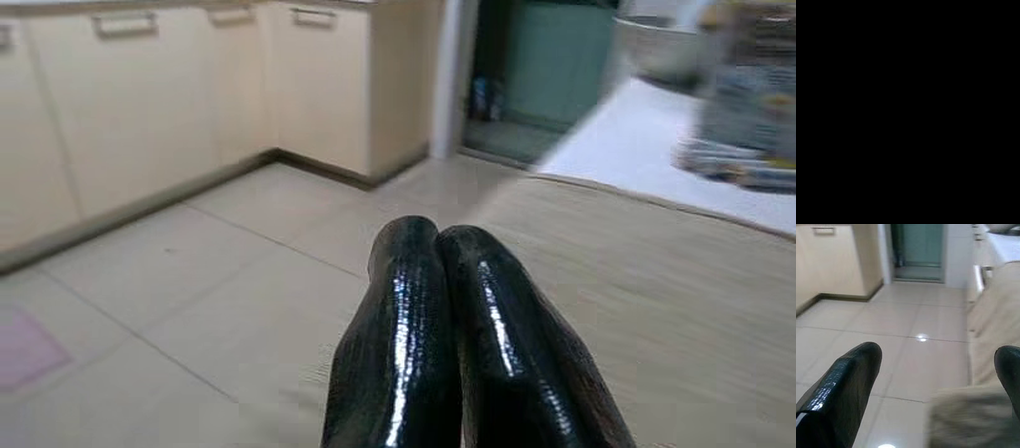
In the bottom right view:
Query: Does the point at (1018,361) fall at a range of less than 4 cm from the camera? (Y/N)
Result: N
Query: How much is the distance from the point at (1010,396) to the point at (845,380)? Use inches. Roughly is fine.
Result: 3
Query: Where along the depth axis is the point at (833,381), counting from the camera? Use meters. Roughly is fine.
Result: 0.07
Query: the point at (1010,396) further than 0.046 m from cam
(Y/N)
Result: Y
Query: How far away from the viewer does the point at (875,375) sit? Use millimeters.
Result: 101
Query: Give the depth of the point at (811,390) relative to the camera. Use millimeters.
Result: 63
